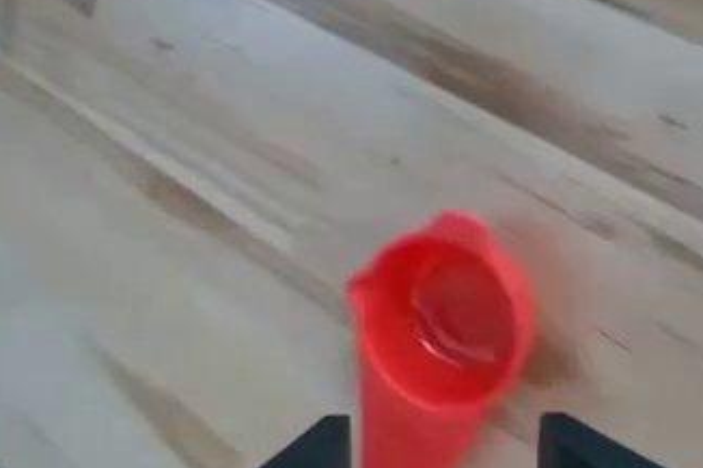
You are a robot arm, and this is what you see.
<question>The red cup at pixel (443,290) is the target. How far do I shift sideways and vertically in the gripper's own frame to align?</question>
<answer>You'd move 0.4 inches right and 0.8 inches down.</answer>
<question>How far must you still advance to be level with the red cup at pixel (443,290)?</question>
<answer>5.5 inches in the pointing direction.</answer>
